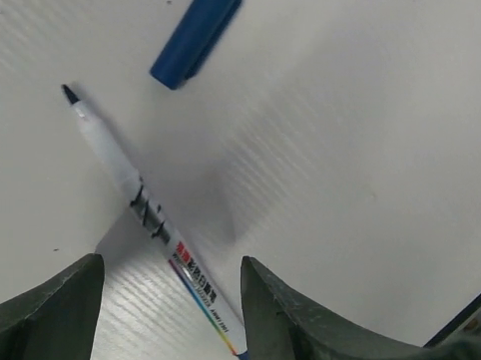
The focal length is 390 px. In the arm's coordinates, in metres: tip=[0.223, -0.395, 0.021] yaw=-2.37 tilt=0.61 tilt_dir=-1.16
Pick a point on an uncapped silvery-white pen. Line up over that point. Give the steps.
Uncapped silvery-white pen: at (154, 218)
Spot straight below the gripper: (186, 257)
Error right in the picture ≈ -0.013 m
Error up in the picture ≈ 0.017 m
Picture right, in the arm's axes = (cos(yaw), sin(yaw)) = (cos(-2.37), sin(-2.37)) = (-0.717, -0.697)
Picture up, in the arm's axes = (-sin(yaw), cos(yaw)) = (0.697, -0.717)
Move = error right × picture right + error up × picture up = -0.013 × (-0.717, -0.697) + 0.017 × (0.697, -0.717) = (0.021, -0.003) m
New position = tip + move = (0.223, -0.395) + (0.021, -0.003) = (0.244, -0.398) m
Distance to move = √(0.021² + (-0.003)²) = 0.021 m
Lined up to begin with (within 0.02 m)? 0.021 ≥ 0.02, so no
